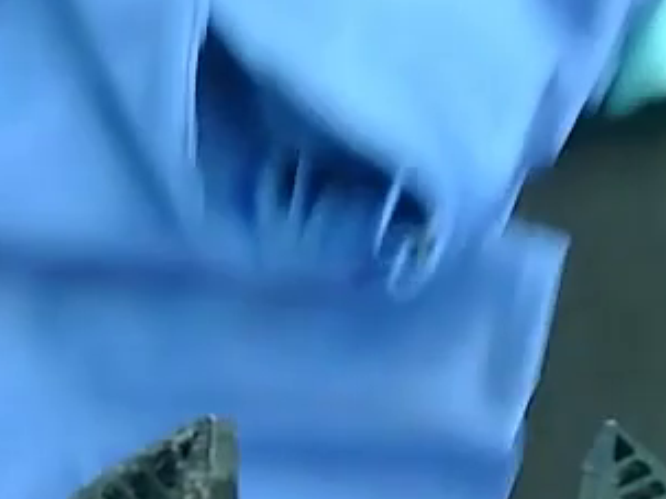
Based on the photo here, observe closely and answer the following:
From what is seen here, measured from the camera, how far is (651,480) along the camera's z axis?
0.115 m

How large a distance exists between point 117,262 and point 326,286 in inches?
1.87

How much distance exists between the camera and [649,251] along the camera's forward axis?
24.1 centimetres

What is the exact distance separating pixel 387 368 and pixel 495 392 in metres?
0.026

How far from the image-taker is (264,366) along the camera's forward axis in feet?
0.757

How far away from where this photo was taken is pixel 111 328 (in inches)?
9.08

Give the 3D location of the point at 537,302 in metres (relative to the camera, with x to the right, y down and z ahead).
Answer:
(0.048, 0.012, 0.234)

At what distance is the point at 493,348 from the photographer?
9.18 inches

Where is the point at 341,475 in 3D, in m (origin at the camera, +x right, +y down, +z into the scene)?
(0.002, 0.054, 0.234)

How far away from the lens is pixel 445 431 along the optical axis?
23.2 cm

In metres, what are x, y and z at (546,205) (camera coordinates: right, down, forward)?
(0.051, -0.010, 0.239)

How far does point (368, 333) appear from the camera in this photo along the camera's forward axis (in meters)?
0.231

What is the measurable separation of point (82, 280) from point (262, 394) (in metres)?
0.050

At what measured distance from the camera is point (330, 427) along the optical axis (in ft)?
0.758

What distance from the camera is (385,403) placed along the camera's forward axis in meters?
0.230

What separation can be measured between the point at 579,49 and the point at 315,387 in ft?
0.308
